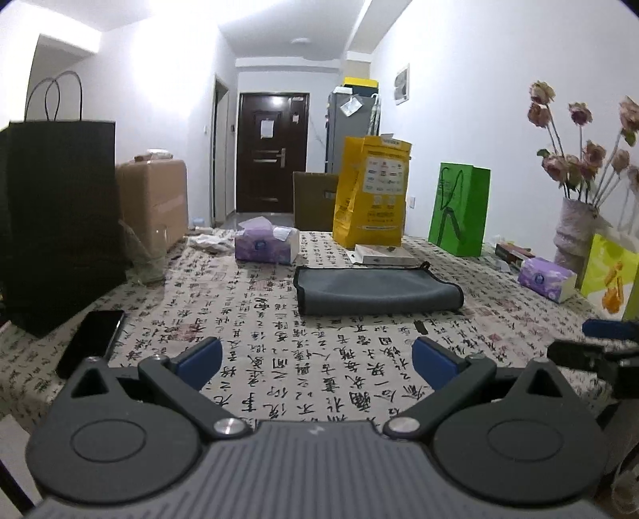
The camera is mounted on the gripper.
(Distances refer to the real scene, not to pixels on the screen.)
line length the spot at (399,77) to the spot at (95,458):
2870 mm.
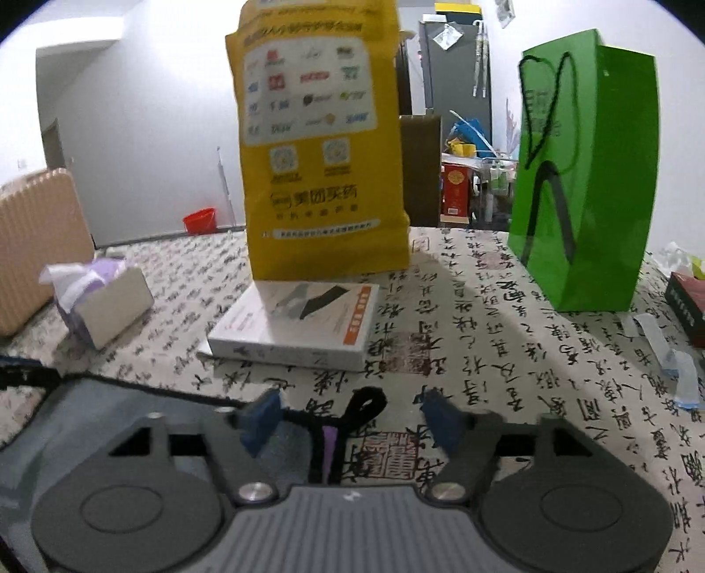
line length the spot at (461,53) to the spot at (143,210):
3269 mm.
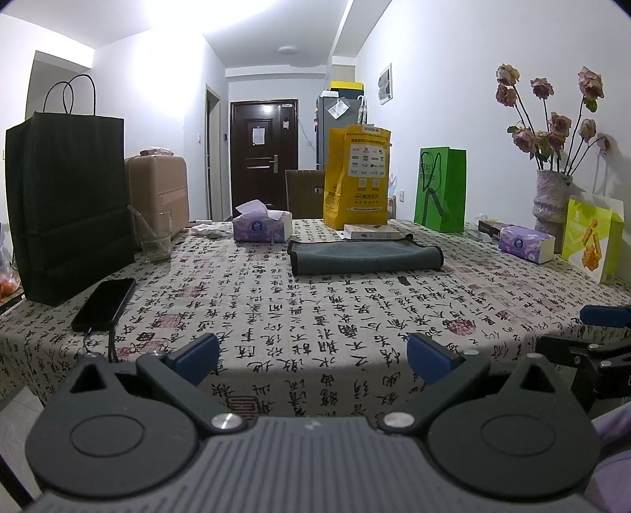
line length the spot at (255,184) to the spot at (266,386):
4868 mm.
